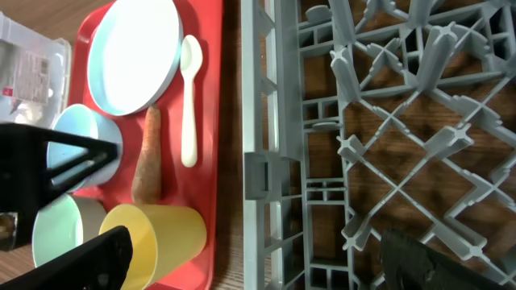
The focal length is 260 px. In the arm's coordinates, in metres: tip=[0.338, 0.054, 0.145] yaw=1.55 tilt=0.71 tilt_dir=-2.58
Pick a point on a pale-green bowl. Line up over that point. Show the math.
Pale-green bowl: pixel (57, 229)
Going straight down, the gripper lands at: (329, 207)
Gap right in the image ~ -0.385 m
Gap up in the image ~ -0.049 m
Image right, in the arm's axes = (cos(yaw), sin(yaw)) = (cos(1.55), sin(1.55)) = (0.021, 1.000)
Image up, in the arm's axes = (-sin(yaw), cos(yaw)) = (-1.000, 0.021)
Move = gap right * image right + gap up * image up = -0.385 * (0.021, 1.000) + (-0.049) * (-1.000, 0.021) = (0.041, -0.386) m
Goal = tip + move = (0.338, 0.054) + (0.041, -0.386) = (0.379, -0.332) m
Distance to move = sqrt(0.041**2 + (-0.386)**2) = 0.388 m
Lined up already (within 0.02 m)? 0.388 >= 0.02, so no
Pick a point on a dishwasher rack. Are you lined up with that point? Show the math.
Dishwasher rack: pixel (363, 121)
Going straight down, the gripper lands at: (329, 207)
Gap right in the image ~ 0.031 m
Gap up in the image ~ 0.076 m
Image right, in the arm's axes = (cos(yaw), sin(yaw)) = (cos(1.55), sin(1.55)) = (0.021, 1.000)
Image up, in the arm's axes = (-sin(yaw), cos(yaw)) = (-1.000, 0.021)
Move = gap right * image right + gap up * image up = 0.031 * (0.021, 1.000) + 0.076 * (-1.000, 0.021) = (-0.075, 0.033) m
Goal = tip + move = (0.338, 0.054) + (-0.075, 0.033) = (0.263, 0.087) m
Distance to move = sqrt((-0.075)**2 + 0.033**2) = 0.082 m
Lined up (within 0.02 m)? 0.082 >= 0.02, so no
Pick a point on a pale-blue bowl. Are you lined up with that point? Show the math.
Pale-blue bowl: pixel (89, 117)
Going straight down, the gripper lands at: (329, 207)
Gap right in the image ~ -0.307 m
Gap up in the image ~ 0.107 m
Image right, in the arm's axes = (cos(yaw), sin(yaw)) = (cos(1.55), sin(1.55)) = (0.021, 1.000)
Image up, in the arm's axes = (-sin(yaw), cos(yaw)) = (-1.000, 0.021)
Move = gap right * image right + gap up * image up = -0.307 * (0.021, 1.000) + 0.107 * (-1.000, 0.021) = (-0.113, -0.305) m
Goal = tip + move = (0.338, 0.054) + (-0.113, -0.305) = (0.225, -0.251) m
Distance to move = sqrt((-0.113)**2 + (-0.305)**2) = 0.325 m
Lined up (within 0.02 m)? 0.325 >= 0.02, so no
